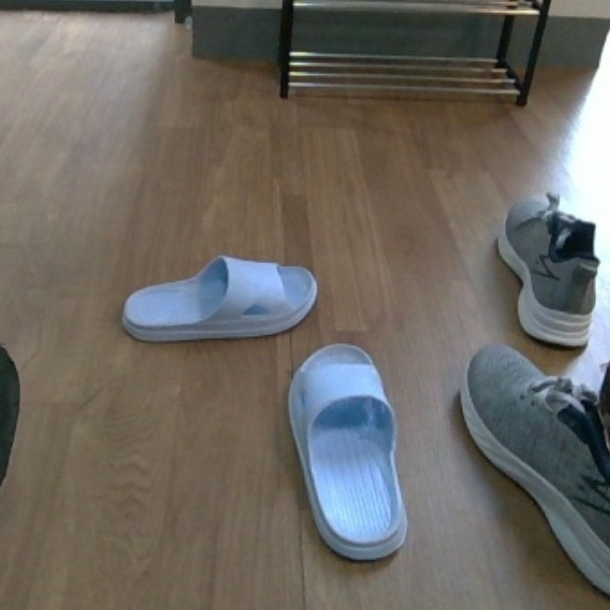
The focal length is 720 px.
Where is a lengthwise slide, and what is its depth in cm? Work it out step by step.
Location: (346, 450)
Edges: (302, 465), (396, 442)
Apparent span = √((396 - 302)² + (465 - 442)²) = 97 px
Physical span ≈ 9.1 cm
Depth = focal length × physical span / apparent span = 720 × 9.1 / 97 = 67.5 cm
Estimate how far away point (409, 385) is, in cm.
77.7
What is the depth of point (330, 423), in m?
0.686
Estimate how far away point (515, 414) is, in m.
0.666
